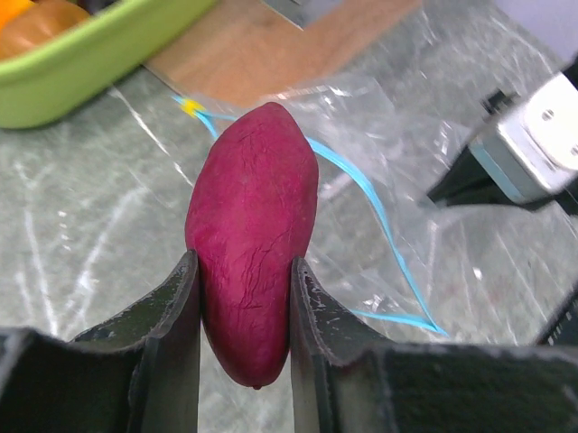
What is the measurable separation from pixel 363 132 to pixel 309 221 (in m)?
0.297

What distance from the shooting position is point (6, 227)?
11.01 inches

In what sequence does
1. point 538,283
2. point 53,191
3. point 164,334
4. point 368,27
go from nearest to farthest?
point 164,334
point 53,191
point 538,283
point 368,27

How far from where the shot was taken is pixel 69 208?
0.299m

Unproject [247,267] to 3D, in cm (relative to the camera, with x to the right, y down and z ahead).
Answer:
(-1.3, 1.6, 12.3)

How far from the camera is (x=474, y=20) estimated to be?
1.964ft

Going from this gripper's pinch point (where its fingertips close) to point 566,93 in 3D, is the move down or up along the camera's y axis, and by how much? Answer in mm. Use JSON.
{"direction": "up", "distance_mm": 74}

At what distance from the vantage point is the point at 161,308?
0.286ft

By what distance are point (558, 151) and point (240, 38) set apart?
345 millimetres

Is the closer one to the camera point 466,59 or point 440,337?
point 440,337

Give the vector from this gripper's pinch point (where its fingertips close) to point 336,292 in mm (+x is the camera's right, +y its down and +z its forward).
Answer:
(53, 45, 179)

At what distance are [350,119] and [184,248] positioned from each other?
232 mm

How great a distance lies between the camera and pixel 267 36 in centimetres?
43.7

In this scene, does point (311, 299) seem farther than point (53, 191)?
No

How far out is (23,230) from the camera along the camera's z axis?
282 millimetres

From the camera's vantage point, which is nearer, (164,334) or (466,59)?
(164,334)

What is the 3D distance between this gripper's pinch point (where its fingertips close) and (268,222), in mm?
23

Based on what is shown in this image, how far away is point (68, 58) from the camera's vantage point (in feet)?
0.862

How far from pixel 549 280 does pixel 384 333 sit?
196 millimetres

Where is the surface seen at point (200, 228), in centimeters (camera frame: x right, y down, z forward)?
(-3.2, 0.4, 13.8)

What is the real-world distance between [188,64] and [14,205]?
206 millimetres

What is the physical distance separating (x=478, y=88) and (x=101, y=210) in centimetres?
47.6

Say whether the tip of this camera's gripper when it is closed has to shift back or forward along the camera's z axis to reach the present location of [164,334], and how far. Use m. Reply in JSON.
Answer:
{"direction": "back", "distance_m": 0.076}

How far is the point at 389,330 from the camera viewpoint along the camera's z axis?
324 mm

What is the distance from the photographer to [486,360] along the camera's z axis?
0.034m

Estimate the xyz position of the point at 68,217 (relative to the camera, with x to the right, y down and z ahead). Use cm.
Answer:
(-17.3, 0.1, 29.6)

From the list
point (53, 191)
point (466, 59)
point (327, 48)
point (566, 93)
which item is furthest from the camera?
point (466, 59)
